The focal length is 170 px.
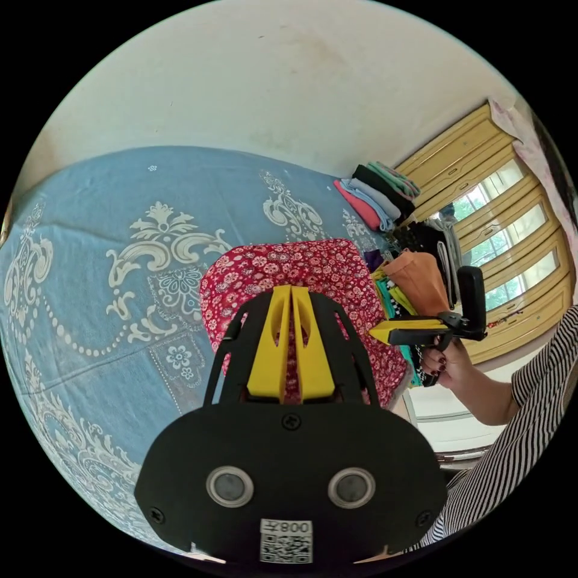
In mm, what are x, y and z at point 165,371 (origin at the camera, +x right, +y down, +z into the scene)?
(-206, 124, 213)

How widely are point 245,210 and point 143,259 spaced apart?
301 mm

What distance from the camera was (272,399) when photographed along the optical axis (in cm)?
6.2

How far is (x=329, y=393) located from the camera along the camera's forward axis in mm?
63

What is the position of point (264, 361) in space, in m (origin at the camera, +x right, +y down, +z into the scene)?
(-0.012, 0.031, 0.074)

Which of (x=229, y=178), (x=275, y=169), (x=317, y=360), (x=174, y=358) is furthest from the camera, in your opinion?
(x=275, y=169)

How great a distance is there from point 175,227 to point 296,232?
358 mm

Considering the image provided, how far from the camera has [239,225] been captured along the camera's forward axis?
40.8 cm

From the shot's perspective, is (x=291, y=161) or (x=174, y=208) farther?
(x=291, y=161)

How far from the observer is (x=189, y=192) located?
349mm

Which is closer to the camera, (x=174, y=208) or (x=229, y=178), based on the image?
(x=174, y=208)

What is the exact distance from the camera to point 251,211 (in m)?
0.449

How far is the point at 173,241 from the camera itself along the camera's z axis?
0.296 metres

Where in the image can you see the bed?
(120, 240)

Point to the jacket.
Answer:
[312, 271]

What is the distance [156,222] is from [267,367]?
40.3 centimetres

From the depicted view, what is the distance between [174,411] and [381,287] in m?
0.631

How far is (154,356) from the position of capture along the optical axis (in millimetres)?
211

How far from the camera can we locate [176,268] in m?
0.286
